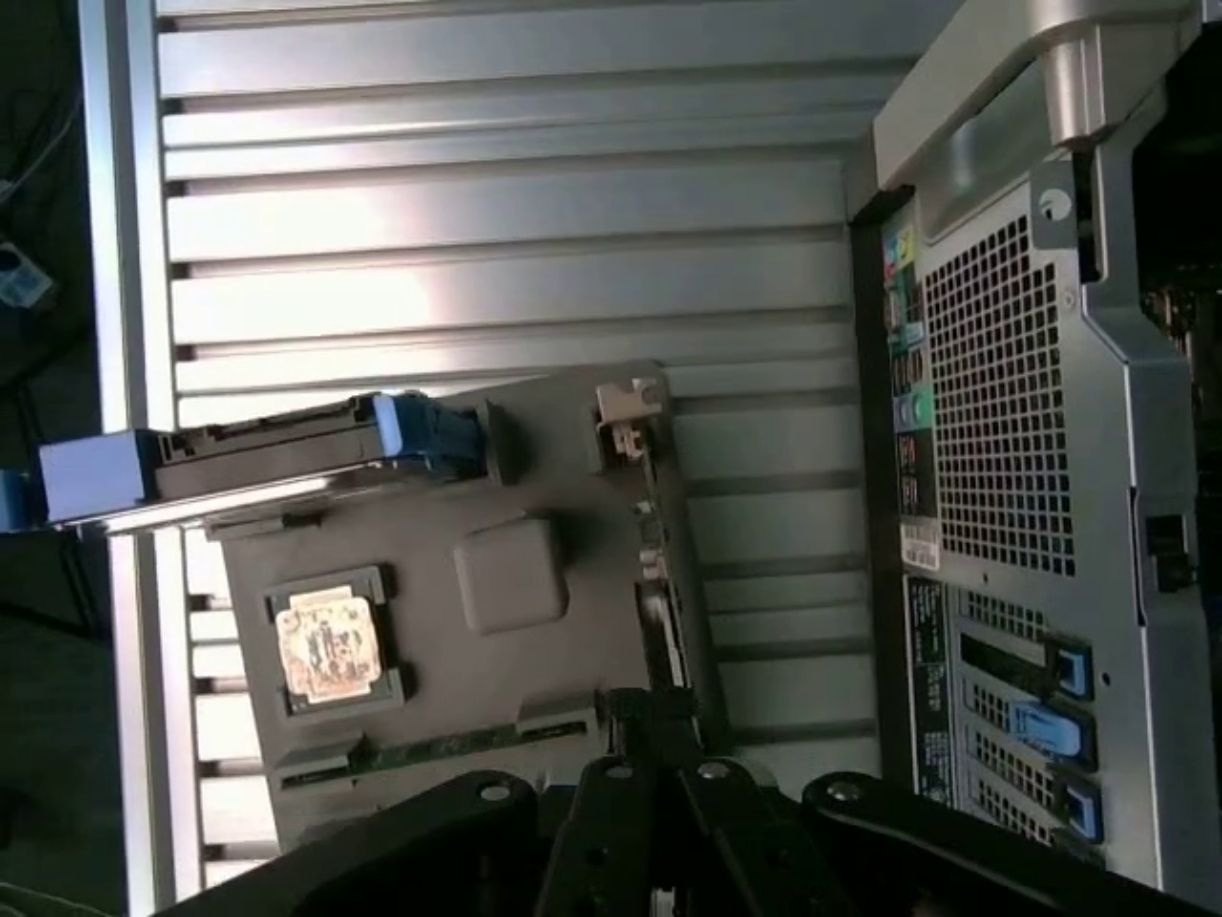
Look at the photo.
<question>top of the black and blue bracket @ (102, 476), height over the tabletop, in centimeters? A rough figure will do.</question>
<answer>17 cm.</answer>
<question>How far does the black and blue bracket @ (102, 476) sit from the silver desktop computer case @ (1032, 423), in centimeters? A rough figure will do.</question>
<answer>27 cm.</answer>
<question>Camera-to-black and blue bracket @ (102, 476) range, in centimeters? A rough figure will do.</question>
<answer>20 cm.</answer>
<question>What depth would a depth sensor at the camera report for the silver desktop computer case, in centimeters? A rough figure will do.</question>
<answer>23 cm.</answer>
